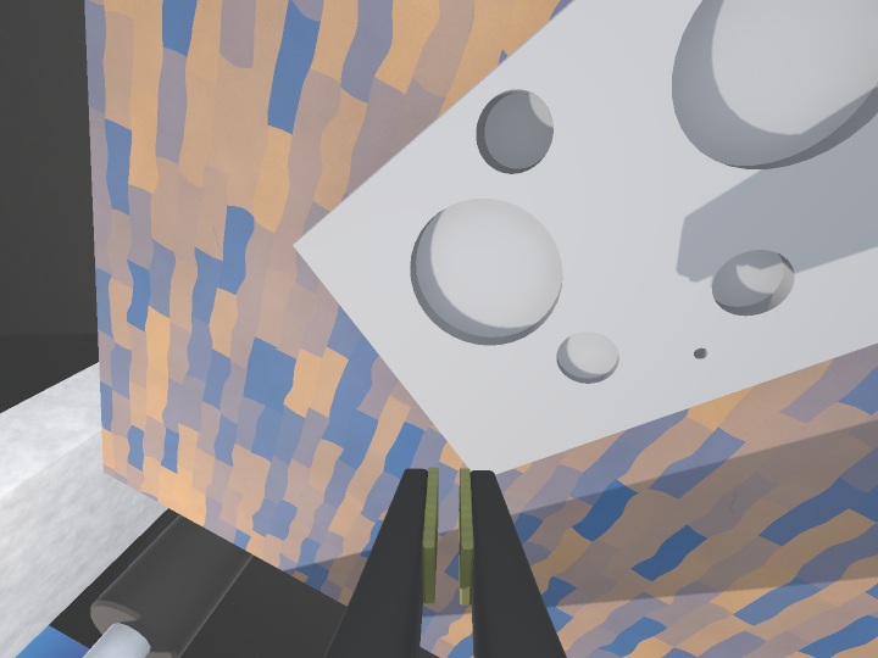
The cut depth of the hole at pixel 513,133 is 0.6 inches.
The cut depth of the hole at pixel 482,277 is 0.3 inches.
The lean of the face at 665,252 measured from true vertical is 90 degrees.
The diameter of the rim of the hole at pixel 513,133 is 0.9 inches.
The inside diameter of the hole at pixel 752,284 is 0.8 inches.
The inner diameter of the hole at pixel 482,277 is 2.1 inches.
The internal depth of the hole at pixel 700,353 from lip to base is 0.2 inches.
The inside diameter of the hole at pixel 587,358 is 0.8 inches.
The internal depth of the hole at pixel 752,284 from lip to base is 0.3 inches.
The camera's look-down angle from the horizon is 60 degrees.
